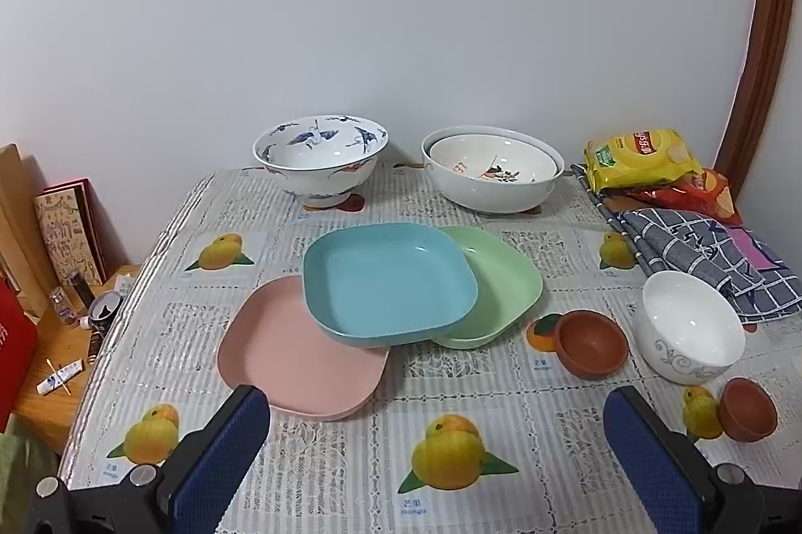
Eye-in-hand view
Please determine how far apart the pink plate at pixel 275,347 and the green plate at pixel 510,282 are.
Answer: 24.6cm.
depth from camera for the pink plate at pixel 275,347
Answer: 33.4cm.
I need the width of the blue plate at pixel 394,282.
Answer: 14.6cm.
